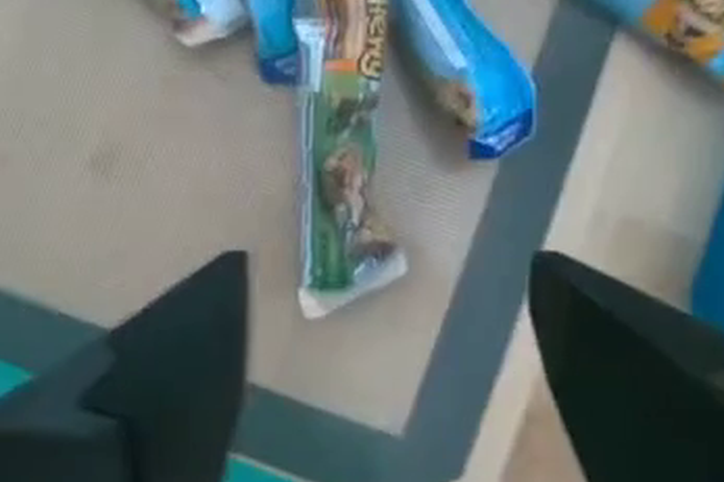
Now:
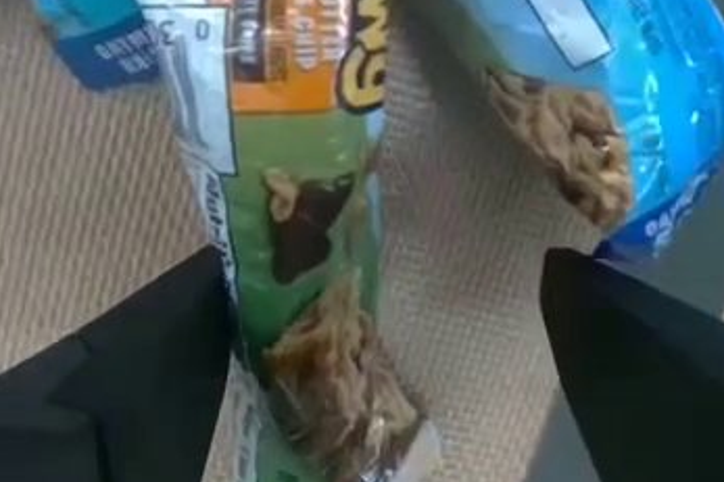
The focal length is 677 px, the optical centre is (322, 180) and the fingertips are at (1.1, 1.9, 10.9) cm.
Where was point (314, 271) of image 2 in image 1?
[343, 135]
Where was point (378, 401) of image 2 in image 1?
[369, 221]
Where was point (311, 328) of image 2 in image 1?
[341, 159]
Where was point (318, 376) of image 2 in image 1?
[342, 188]
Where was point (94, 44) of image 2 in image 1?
[275, 60]
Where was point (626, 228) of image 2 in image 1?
[479, 137]
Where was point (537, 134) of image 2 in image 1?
[445, 100]
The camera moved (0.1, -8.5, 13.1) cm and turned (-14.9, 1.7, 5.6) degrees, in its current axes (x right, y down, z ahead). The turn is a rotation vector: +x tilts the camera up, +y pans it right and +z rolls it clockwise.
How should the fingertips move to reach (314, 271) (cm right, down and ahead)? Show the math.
Match in image 1: (343, 135)
Lens distortion: small
Without the rotation = (343, 135) rotated by (14.9, -1.7, -5.6) degrees = (310, -50)
Disparity in y = -50 - 271 = -321 px
Pixels from centre = -50 - 180 = -230 px
Depth = (focal length * move down - pixels from centre * move ahead) / disparity = (677 * (-8.5) - (-230) * 13.1) / (-321) = (-5754.5 - (-3013)) / (-321) = -2741.5 / (-321) = 8.5 cm
Right of the camera = (x - centre x) * depth / focal length = (314 - 322) * 8.5 / 677 = -0.1 cm
Down from the camera = (y - centre y) * depth / focal length = (271 - 180) * 8.5 / 677 = 1.1 cm
Offset = (right, down, depth) - fingertips = (-0.1, 1.1, 8.5) - (1.1, 1.9, 10.9) = (-1.2, -0.8, -2.4) cm
Would the fingertips close on that exact spot? maybe
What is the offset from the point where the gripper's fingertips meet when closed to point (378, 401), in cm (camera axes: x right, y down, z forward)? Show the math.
Match in image 1: (369, 221)
Lens distortion: small
Without the rotation = (369, 221) rotated by (14.9, -1.7, -5.6) degrees = (345, 39)
Disparity in y = 39 - 401 = -362 px
Pixels from centre = 39 - 180 = -141 px
Depth = (focal length * move down - pixels from centre * move ahead) / disparity = (677 * (-8.5) - (-141) * 13.1) / (-362) = (-5754.5 - (-1847.1)) / (-362) = -3907.4 / (-362) = 10.8 cm
Right of the camera = (x - centre x) * depth / focal length = (378 - 322) * 10.8 / 677 = 0.9 cm
Down from the camera = (y - centre y) * depth / focal length = (401 - 180) * 10.8 / 677 = 3.5 cm
Offset = (right, down, depth) - fingertips = (0.9, 3.5, 10.8) - (1.1, 1.9, 10.9) = (-0.2, 1.6, -0.1) cm
Would the fingertips close on that exact spot? maybe
